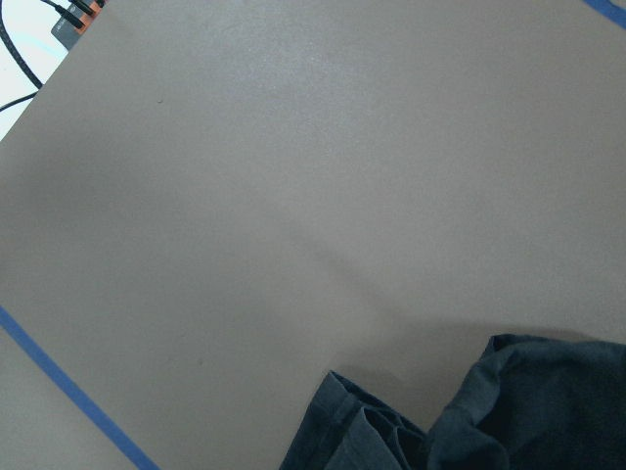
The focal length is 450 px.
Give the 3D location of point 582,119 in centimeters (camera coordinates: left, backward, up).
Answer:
(-15.6, -26.3, 6.6)

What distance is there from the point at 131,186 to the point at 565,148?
0.894 ft

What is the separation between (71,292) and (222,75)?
0.18 metres

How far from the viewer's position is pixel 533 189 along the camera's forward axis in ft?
0.86

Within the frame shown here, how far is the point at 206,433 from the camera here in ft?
0.91

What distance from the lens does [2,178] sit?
0.32m

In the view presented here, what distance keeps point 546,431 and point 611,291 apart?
86mm

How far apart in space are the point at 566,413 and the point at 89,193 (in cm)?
31.7

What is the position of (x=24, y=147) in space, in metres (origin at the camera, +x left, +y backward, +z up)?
(0.203, -0.317, 0.061)

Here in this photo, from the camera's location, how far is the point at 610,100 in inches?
10.31

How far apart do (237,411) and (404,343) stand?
110 millimetres

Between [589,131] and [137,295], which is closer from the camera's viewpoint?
[589,131]

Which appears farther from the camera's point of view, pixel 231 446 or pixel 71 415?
pixel 71 415

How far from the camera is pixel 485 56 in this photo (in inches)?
10.82

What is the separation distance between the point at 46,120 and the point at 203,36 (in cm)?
12.6

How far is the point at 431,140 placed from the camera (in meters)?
0.28

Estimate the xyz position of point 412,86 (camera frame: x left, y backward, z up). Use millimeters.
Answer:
(-61, -280, 91)

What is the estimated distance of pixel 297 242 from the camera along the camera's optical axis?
28.1 centimetres

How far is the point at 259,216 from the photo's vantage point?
287mm

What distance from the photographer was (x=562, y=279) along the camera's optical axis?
256mm

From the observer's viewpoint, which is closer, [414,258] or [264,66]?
[414,258]
